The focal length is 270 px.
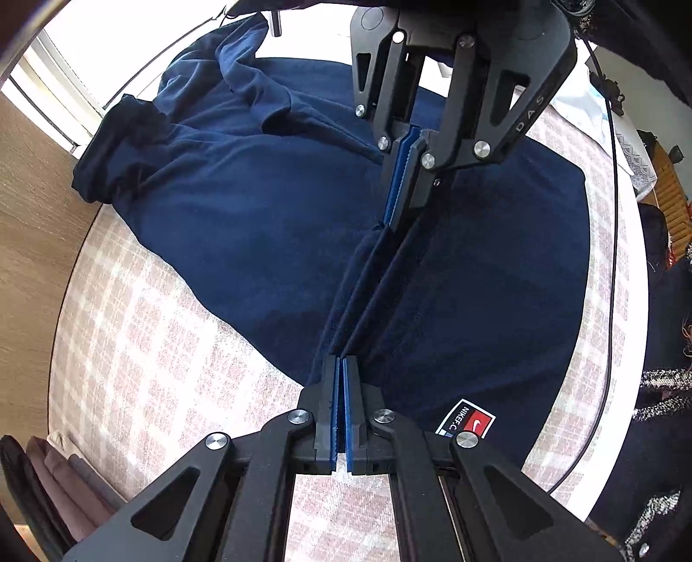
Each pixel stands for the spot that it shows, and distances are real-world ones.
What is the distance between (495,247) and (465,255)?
1.06 inches

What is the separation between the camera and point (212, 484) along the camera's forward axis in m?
0.049

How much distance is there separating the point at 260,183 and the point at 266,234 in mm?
45

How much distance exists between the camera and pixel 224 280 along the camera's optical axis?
0.589 feet

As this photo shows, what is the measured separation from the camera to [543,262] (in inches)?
6.51

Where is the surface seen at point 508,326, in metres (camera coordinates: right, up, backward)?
(0.113, -0.024, -0.156)

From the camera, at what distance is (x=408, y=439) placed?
7.0 centimetres

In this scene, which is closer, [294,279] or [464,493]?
[464,493]

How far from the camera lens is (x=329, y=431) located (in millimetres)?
77

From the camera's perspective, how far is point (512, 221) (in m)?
0.171

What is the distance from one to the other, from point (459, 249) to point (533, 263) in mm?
67

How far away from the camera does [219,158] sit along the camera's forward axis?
0.195 m

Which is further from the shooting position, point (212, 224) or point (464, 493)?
point (212, 224)

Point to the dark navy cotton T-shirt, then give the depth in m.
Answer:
[242, 225], 0.182 m

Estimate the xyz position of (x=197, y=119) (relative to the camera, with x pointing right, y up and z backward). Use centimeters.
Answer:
(-15.9, 18.6, -21.1)

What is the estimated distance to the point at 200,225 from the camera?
18.7cm

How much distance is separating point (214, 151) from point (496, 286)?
259 mm

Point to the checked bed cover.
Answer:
[143, 346]

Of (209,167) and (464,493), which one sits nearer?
(464,493)
